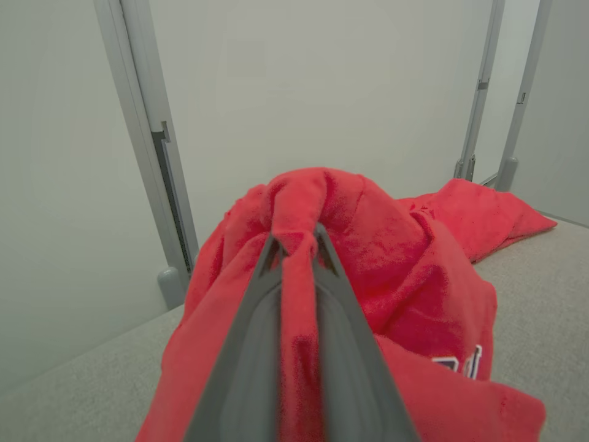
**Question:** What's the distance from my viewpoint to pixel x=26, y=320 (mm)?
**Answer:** Approx. 473 millimetres.

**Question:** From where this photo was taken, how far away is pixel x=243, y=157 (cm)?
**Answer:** Approx. 58.4 centimetres.

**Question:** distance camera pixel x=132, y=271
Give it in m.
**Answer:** Approx. 0.544 metres.

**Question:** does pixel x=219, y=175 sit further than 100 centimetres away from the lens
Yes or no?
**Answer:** No.

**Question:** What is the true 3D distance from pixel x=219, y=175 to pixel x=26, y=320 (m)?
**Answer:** Approx. 0.383 metres.

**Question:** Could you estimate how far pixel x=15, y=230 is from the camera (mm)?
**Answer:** Approx. 419 millimetres.

